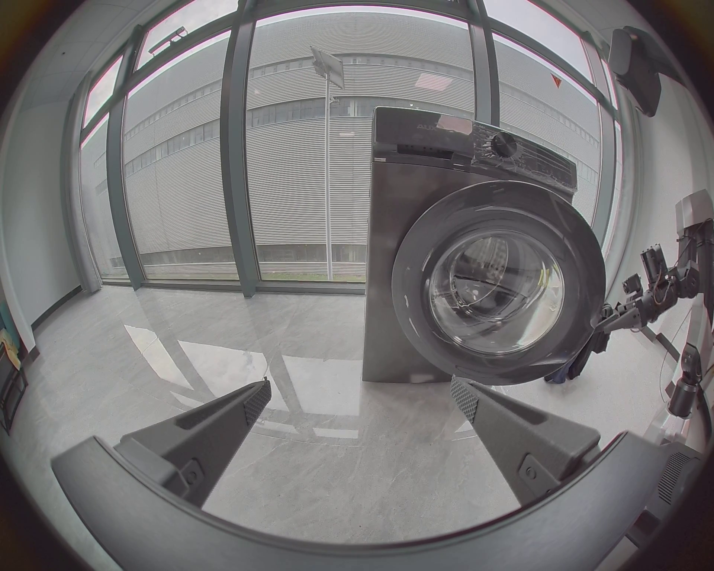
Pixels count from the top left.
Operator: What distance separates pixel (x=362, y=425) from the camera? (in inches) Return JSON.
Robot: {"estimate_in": 21.3}
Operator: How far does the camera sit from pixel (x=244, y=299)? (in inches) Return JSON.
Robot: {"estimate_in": 48.2}
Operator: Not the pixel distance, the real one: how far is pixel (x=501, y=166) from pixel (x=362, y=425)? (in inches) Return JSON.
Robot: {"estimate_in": 31.8}
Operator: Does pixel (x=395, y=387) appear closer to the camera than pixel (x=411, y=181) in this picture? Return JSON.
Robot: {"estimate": false}
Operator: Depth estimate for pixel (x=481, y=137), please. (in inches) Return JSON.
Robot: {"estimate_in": 12.0}
